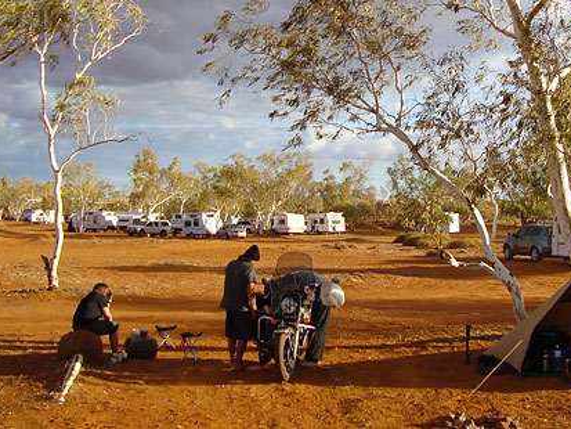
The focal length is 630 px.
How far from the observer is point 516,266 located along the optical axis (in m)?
25.3

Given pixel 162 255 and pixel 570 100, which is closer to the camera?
pixel 570 100

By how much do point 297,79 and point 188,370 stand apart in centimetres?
498

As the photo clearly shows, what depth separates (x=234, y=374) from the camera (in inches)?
322

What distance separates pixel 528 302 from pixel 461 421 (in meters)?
10.4

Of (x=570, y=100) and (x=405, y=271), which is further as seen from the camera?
(x=405, y=271)

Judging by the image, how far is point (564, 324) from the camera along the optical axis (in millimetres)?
8143

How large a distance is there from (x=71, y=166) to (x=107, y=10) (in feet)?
188

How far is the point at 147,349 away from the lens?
8949 millimetres

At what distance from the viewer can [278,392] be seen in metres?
7.34

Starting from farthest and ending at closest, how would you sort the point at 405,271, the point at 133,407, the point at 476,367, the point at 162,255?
the point at 162,255, the point at 405,271, the point at 476,367, the point at 133,407

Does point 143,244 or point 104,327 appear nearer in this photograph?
point 104,327

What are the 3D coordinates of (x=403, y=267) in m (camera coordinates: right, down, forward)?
(5.04, 2.28, 26.54)

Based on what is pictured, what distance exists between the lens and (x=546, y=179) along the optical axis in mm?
12306

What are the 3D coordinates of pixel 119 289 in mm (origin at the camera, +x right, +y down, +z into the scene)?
(-4780, 2182, 18531)

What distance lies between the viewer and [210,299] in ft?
55.4

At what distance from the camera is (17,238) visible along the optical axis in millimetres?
52989

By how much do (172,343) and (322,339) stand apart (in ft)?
9.82

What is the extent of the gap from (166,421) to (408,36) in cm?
697

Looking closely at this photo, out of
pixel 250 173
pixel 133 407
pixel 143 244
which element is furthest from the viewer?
pixel 250 173

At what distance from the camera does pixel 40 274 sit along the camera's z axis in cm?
2122

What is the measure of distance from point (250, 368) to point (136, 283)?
13032 mm

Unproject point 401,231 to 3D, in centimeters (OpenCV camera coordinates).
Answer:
(1322, 197, 7046)
